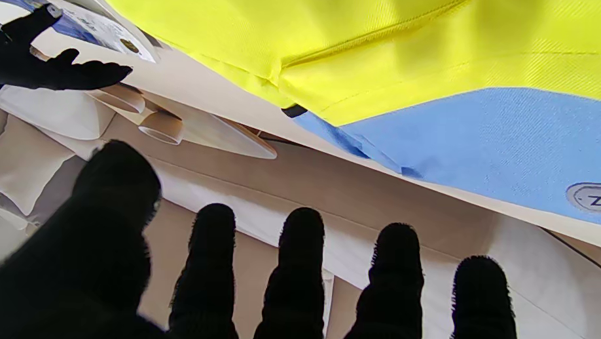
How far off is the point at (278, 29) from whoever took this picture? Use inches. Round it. About 8 in.
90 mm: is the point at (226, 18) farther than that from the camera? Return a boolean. True
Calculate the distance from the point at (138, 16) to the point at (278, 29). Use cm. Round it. About 8 cm.
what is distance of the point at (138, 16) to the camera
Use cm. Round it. About 19 cm.
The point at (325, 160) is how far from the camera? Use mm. About 607 mm.
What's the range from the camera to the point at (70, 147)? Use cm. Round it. About 84 cm.
